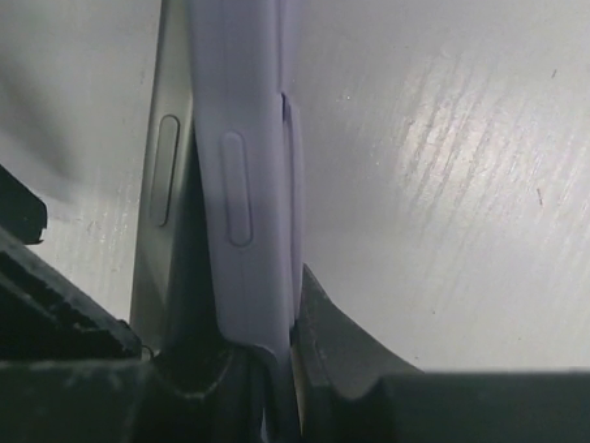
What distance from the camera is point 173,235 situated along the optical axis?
3.36 inches

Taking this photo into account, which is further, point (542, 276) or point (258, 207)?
point (542, 276)

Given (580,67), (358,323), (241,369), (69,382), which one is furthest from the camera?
(358,323)

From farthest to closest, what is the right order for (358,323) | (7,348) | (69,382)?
1. (358,323)
2. (7,348)
3. (69,382)

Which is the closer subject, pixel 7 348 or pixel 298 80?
pixel 7 348

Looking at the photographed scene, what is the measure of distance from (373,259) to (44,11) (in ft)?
0.398

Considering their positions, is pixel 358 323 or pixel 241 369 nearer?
pixel 241 369

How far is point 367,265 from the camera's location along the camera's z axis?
15.6cm

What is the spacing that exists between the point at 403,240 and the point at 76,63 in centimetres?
11.0

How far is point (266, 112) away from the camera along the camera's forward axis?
2.89 inches

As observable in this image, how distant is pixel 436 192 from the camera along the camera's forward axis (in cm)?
14.8

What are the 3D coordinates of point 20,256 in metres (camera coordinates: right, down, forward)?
(-0.036, 0.004, 0.065)

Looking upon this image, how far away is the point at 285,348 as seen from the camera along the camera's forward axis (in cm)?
9.1

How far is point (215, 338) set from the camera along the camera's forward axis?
0.092m

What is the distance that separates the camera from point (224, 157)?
0.075m

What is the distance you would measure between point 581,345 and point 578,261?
0.028 meters

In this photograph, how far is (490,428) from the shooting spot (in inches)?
1.25

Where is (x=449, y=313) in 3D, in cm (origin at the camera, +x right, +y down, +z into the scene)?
(4.8, 2.8, 15.8)

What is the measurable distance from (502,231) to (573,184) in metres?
0.023

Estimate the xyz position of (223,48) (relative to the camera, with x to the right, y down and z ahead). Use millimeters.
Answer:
(-10, -24, 69)

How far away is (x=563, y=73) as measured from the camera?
0.450 ft

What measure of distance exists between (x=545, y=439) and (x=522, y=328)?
0.455ft

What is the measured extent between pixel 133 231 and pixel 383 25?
9.6cm
